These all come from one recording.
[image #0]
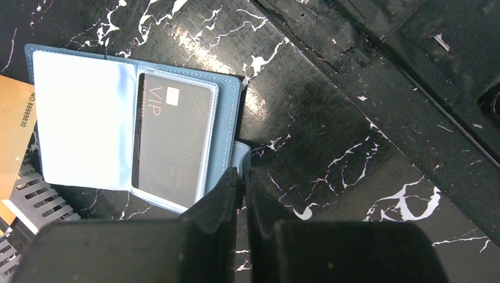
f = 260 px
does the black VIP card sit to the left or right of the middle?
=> Left.
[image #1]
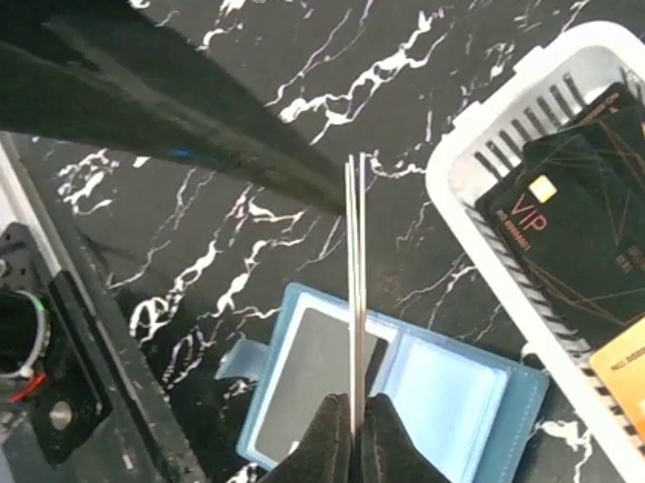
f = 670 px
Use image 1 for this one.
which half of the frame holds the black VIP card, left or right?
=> Right.
